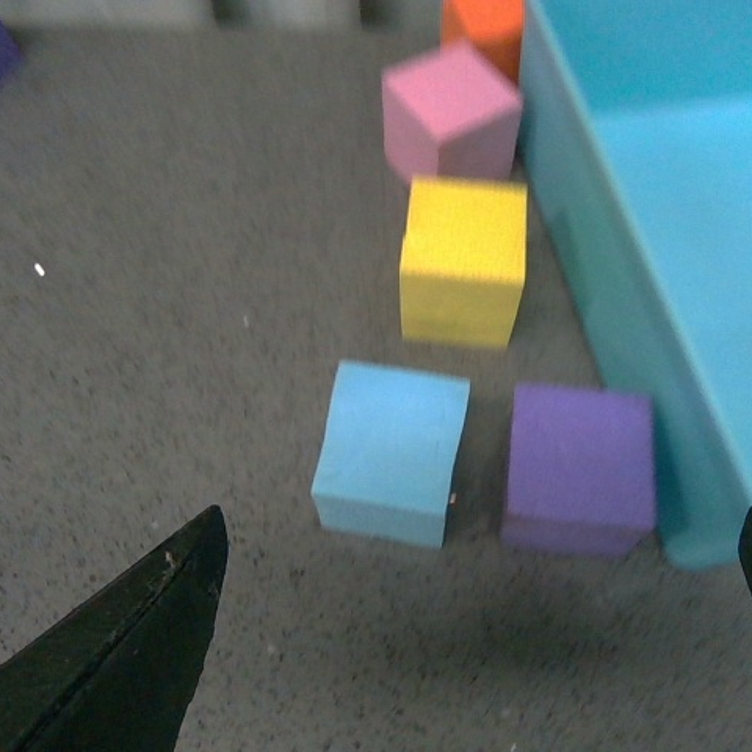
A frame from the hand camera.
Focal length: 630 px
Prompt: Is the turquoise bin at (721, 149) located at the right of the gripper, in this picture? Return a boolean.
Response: True

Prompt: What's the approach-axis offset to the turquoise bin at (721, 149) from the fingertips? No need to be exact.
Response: 36 centimeters

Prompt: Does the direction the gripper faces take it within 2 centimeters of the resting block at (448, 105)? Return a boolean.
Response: False

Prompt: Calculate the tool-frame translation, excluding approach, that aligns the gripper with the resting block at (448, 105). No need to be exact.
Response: Right: 1 centimeter and up: 3 centimeters

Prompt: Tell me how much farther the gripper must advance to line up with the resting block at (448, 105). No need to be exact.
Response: 29 centimeters

